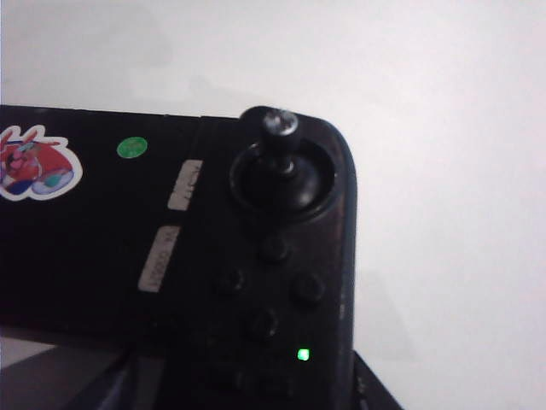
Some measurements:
quick check: the spot at (276, 272) or the spot at (62, 110) closer to cam?
A: the spot at (62, 110)
B: the spot at (276, 272)
B

Find the distance between the spot at (126, 392) and the camera.
A: 5 in
B: 3 in
B

depth of the spot at (288, 184)
A: 28 in
B: 14 in
C: 7 in
D: 4 in
D

Along the viewing direction, how far away is the spot at (26, 219)?
A: 3 in
B: 4 in
B

Distance of the spot at (126, 392) relative to the spot at (62, 110)?
A: 6 in
B: 2 in
C: 4 in
D: 3 in
C

What is the depth value of the spot at (92, 270)?
4 in.

How far back from the lens is the spot at (182, 199)?
A: 3 in
B: 8 in
C: 4 in
D: 1 in
C

If you stretched a string from the spot at (26, 219) straight to the spot at (276, 272), how long would it be?
A: 8 in
B: 5 in
C: 2 in
D: 3 in
D

